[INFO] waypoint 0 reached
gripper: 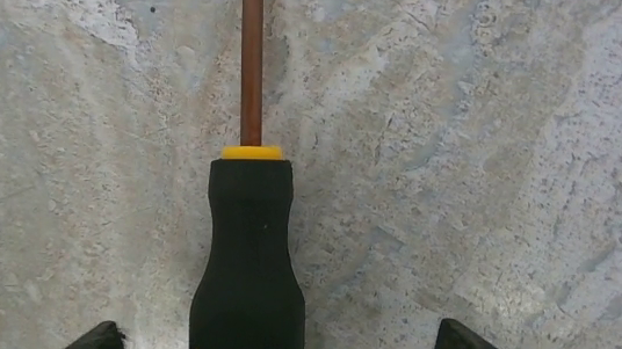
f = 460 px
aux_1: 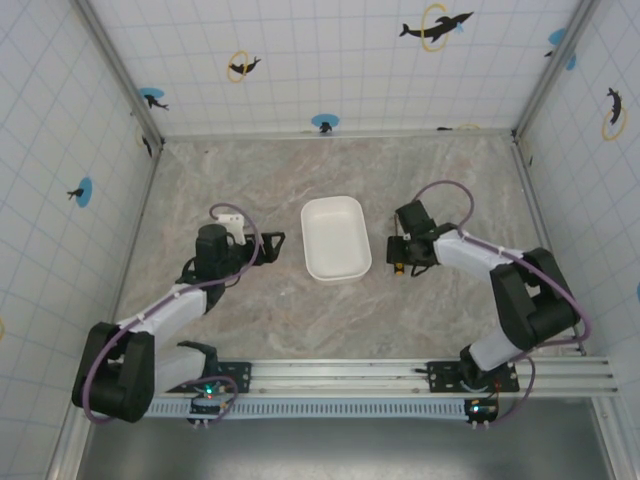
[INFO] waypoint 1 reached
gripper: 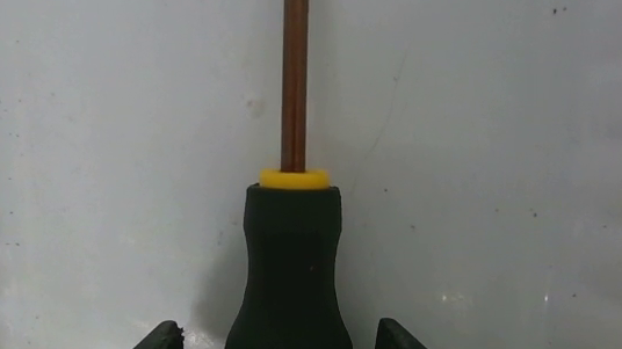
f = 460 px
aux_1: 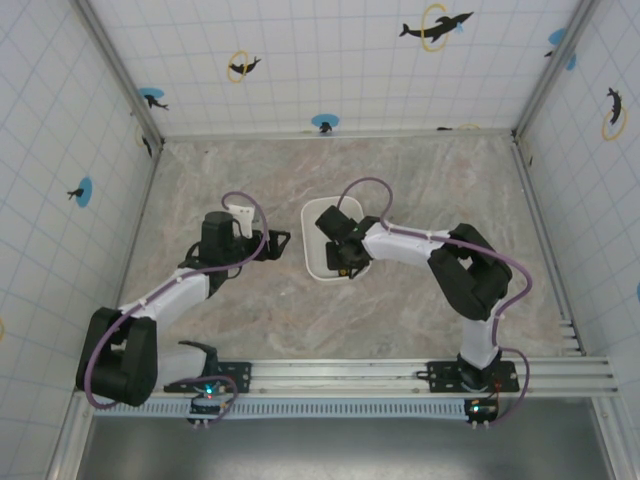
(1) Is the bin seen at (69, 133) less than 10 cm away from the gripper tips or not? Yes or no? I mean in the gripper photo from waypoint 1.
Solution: Yes
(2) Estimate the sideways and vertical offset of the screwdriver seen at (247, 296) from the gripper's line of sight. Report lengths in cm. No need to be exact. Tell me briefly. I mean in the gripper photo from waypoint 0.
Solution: You'd go 1 cm left and 1 cm up.
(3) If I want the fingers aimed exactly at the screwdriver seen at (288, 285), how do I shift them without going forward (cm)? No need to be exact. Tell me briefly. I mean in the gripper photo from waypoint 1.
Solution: About 0 cm right and 2 cm up.
